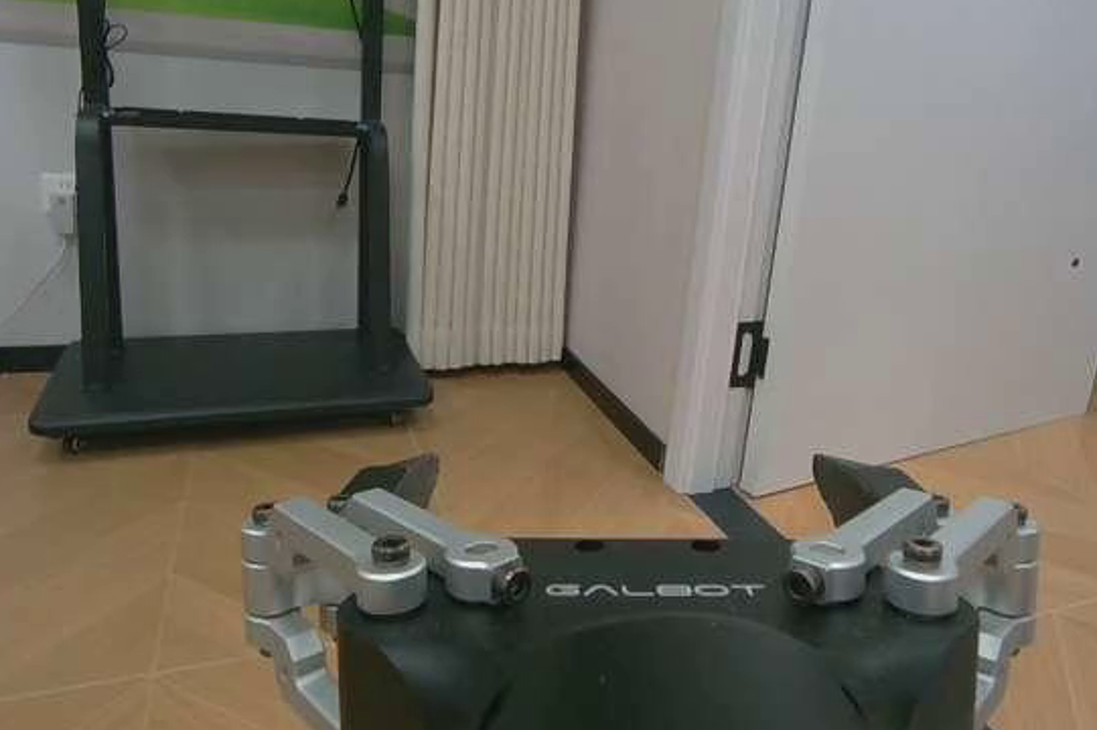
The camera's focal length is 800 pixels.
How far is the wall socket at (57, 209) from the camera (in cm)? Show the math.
Actual size ≈ 12.5 cm
Opposite edges: (57, 173), (57, 234)
Size in the image = 234 - 173 = 61 px
Depth = focal length * actual size / size in the image = 800 * 12.5 / 61 = 163.9 cm
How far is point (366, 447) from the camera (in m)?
1.53
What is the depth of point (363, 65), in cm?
167.0
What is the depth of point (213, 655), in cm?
97.6
